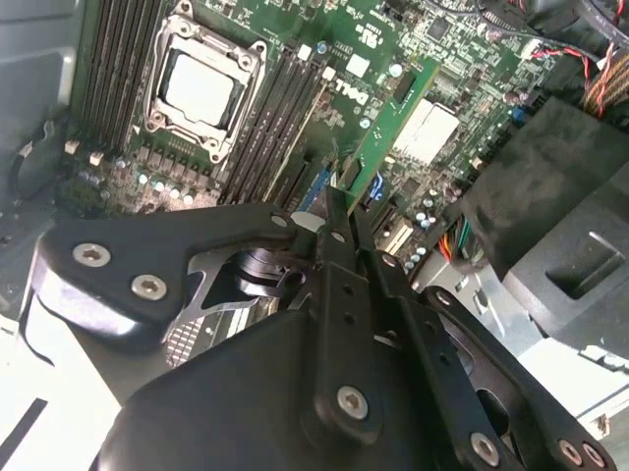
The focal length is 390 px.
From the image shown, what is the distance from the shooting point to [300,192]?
0.335 meters

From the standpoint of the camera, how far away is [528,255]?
0.708 ft

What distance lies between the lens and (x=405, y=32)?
26.4cm

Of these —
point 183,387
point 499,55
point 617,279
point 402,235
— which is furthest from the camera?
point 402,235

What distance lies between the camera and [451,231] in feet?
1.049

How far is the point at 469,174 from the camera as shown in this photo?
12.20 inches

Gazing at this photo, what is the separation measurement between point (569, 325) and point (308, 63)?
22.9cm

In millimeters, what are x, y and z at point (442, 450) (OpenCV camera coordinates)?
(23, 38, 67)

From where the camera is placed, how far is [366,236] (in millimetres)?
145

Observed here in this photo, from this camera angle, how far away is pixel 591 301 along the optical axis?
19.3 cm

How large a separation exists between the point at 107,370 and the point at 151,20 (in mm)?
273

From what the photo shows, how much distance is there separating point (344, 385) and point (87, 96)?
12.68 inches

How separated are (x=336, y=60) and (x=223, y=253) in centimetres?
22.2

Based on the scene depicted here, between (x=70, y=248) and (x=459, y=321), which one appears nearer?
(x=70, y=248)

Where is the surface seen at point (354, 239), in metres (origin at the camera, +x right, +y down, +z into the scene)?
(0.015, 0.003, 0.143)

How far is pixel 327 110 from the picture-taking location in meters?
0.296

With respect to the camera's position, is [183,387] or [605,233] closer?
[183,387]

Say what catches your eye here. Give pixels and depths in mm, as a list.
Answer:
- stick [398,112]: 155 mm
